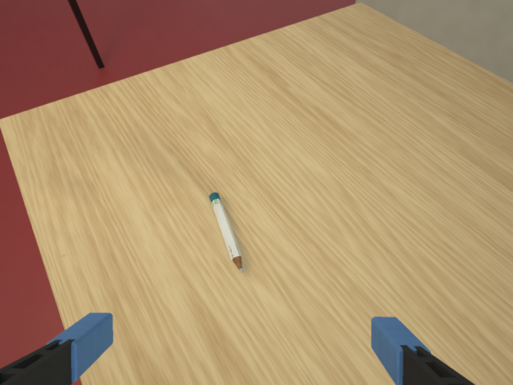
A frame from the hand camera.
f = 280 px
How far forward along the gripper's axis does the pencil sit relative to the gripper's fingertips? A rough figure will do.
159mm

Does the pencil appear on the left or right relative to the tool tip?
left

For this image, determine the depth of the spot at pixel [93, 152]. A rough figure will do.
329mm

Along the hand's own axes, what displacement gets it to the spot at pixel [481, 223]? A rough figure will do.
237mm to the right, 18mm up and 196mm forward

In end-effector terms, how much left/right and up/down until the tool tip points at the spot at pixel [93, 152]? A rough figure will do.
190mm to the left and 96mm up

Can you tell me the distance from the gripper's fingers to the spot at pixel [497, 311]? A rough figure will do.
263mm

